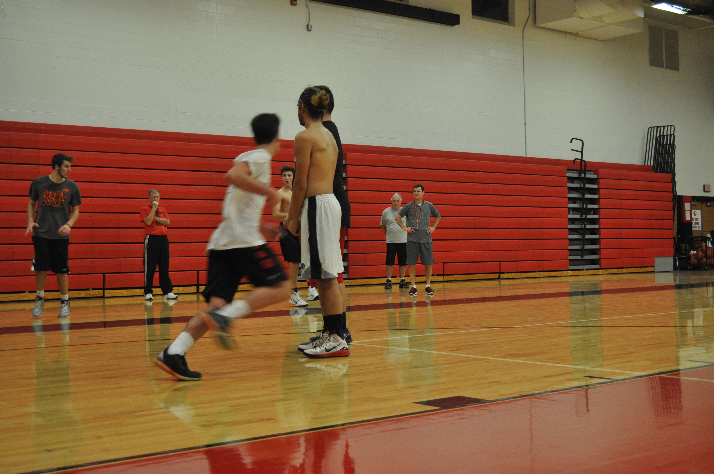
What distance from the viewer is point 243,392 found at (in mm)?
2758

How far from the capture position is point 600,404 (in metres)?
2.33

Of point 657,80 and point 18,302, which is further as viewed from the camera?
point 657,80

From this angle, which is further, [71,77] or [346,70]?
[346,70]

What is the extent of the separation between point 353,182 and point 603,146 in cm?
736

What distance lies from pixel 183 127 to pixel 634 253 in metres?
11.3

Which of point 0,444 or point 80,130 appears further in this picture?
point 80,130

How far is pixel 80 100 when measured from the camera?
31.1 feet

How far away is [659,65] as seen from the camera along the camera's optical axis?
55.0 feet

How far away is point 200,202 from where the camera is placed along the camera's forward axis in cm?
1026

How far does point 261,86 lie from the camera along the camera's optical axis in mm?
10977

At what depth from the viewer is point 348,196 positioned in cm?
1195

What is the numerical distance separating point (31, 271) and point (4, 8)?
12.3ft

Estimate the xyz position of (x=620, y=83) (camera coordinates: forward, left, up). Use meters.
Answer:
(15.93, -6.65, 3.89)

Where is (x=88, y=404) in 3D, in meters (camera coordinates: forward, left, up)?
(2.56, 1.09, -0.68)

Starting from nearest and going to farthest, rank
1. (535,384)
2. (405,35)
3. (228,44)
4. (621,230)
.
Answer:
(535,384)
(228,44)
(405,35)
(621,230)

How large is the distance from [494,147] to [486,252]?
92.1 inches

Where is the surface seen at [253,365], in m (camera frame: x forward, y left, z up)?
(3.51, 0.58, -0.71)

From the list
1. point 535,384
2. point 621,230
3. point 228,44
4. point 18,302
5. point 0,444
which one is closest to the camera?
point 0,444

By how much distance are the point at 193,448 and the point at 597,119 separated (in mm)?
15388

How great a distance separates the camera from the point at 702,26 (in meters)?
17.4

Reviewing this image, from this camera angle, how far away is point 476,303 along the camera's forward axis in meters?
7.29

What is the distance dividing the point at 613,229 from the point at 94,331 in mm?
13212
